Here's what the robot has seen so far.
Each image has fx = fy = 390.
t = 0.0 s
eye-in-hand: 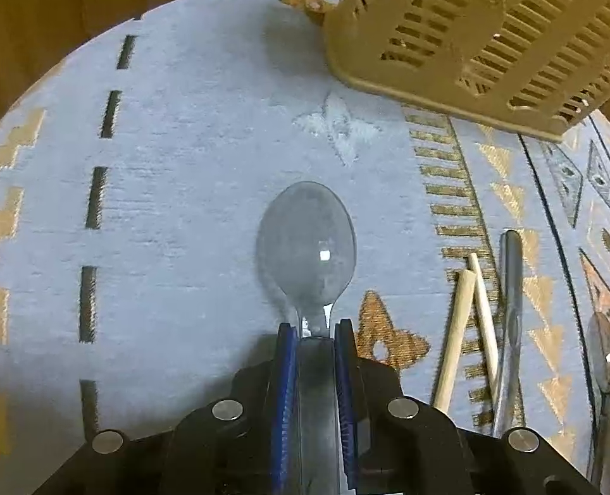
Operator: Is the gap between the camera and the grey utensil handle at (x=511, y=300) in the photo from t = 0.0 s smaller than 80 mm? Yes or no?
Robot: No.
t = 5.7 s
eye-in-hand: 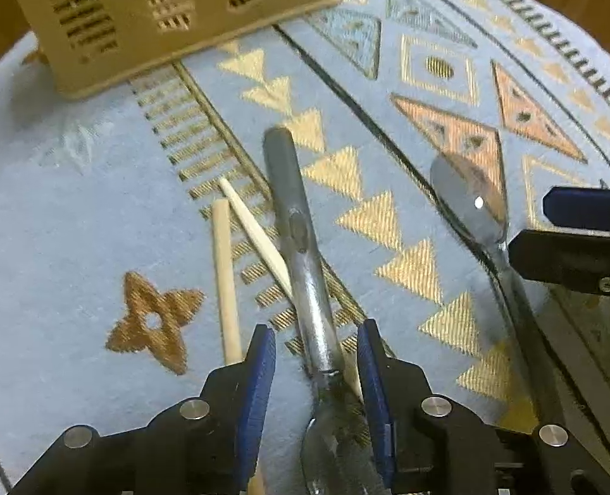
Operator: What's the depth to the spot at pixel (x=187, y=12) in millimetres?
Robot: Approximately 166 mm.
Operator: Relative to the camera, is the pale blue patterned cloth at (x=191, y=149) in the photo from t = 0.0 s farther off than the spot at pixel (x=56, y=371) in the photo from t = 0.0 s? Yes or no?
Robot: Yes.
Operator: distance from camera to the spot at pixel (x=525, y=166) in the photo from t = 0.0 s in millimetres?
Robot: Approximately 207 mm.
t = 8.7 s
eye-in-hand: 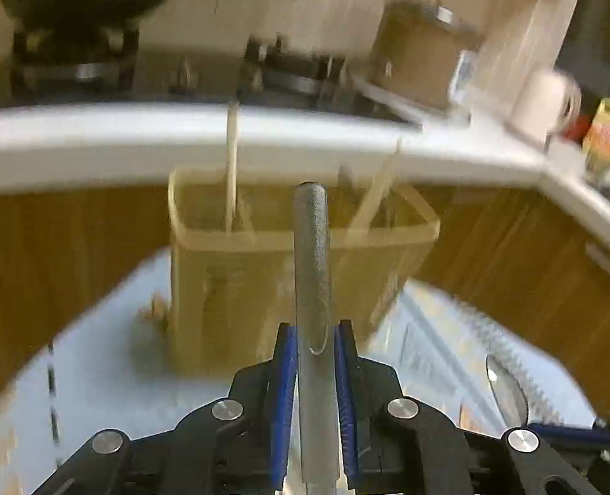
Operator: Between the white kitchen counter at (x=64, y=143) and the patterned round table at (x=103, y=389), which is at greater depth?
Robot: The white kitchen counter.
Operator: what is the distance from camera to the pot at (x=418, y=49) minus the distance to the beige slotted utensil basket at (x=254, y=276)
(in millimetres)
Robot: Approximately 532 mm.
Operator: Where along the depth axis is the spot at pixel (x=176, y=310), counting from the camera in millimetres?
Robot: Approximately 250 mm.
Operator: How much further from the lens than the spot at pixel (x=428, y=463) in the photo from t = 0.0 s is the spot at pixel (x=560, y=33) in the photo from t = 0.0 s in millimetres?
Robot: Approximately 78 mm.
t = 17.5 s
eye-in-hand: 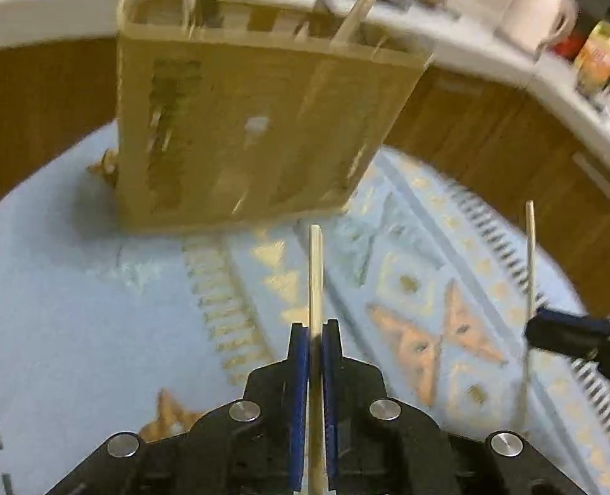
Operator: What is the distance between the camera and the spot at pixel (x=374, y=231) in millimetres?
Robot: Approximately 322 mm.
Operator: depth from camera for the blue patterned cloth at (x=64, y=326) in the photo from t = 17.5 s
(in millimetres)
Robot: Approximately 195 mm.
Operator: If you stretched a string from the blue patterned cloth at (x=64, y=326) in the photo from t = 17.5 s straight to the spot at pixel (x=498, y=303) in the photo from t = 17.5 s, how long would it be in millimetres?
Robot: Approximately 335 mm.
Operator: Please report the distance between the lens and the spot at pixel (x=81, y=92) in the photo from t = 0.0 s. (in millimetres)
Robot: Approximately 146 mm.
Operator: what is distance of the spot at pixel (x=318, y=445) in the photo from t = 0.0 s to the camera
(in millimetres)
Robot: Approximately 116 mm.
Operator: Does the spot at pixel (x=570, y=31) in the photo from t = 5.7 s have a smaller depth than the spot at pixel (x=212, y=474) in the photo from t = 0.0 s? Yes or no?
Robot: No.
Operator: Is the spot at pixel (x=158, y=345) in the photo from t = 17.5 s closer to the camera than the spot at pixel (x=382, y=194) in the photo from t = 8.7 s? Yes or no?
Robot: Yes.
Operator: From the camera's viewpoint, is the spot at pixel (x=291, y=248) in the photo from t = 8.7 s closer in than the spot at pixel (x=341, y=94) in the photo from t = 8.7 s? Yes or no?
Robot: Yes.
